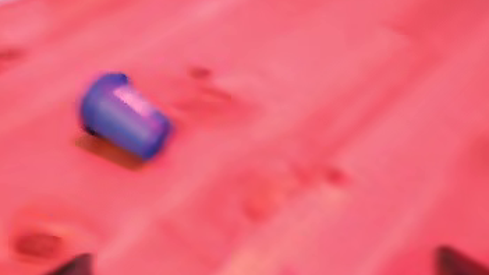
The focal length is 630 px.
Tell me how wide the glossy blue tapered coffee capsule is. Give it in m. Answer: around 0.027 metres
Figure out the length of the glossy blue tapered coffee capsule. Give it in m. Answer: around 0.046 metres
The glossy blue tapered coffee capsule — depth? Give it in m. Answer: around 0.310 metres
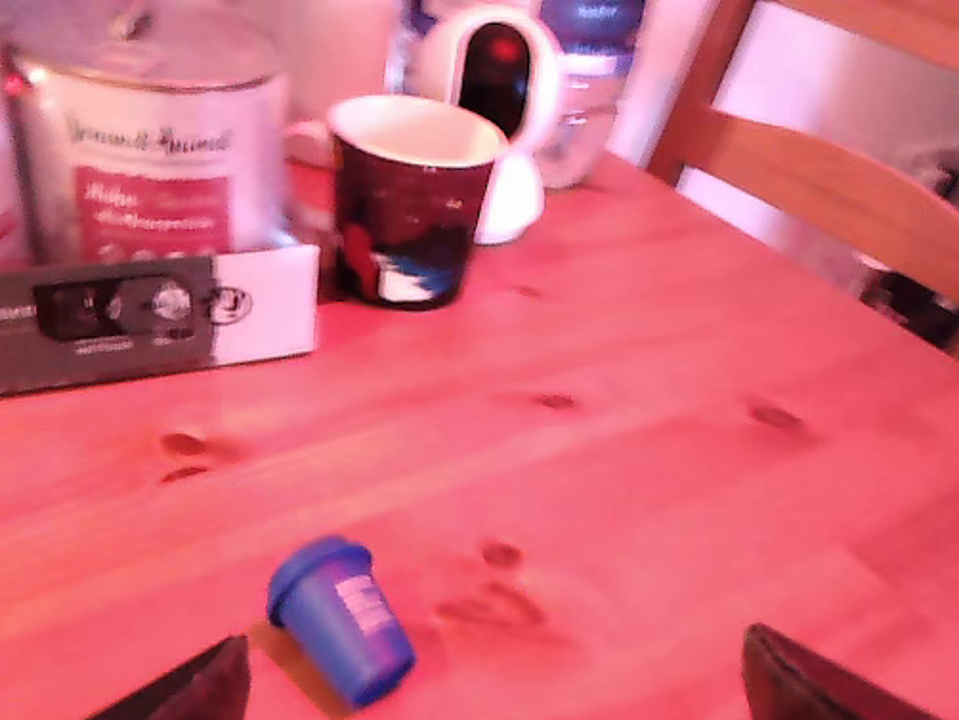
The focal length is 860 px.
Tell me how wide the dark glossy mug is. Give it in m. Answer: around 0.069 metres
Figure out the length of the dark glossy mug. Give it in m. Answer: around 0.105 metres
The glossy blue tapered coffee capsule — depth? Give it in m. Answer: around 0.250 metres
